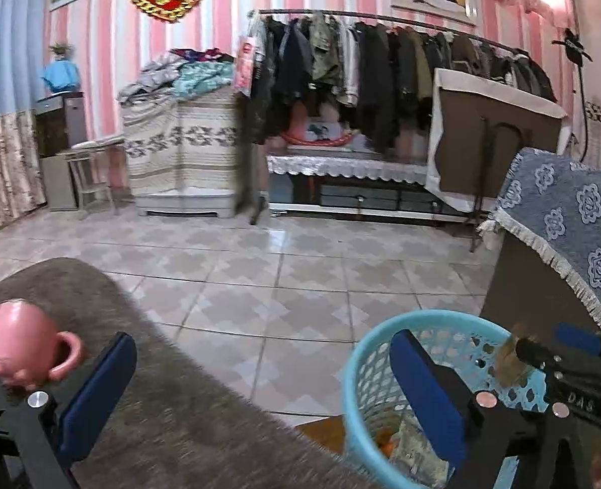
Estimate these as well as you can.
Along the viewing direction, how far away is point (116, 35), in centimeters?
It's about 180.2 centimeters away.

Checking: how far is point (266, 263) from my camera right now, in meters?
The camera is 1.480 meters from point (266, 263).

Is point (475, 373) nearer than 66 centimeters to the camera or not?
Yes

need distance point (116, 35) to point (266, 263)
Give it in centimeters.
About 228.2 centimeters, straight-line.

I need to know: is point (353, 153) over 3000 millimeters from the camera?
No

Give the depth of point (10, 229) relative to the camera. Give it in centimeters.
172.7 centimeters from the camera.

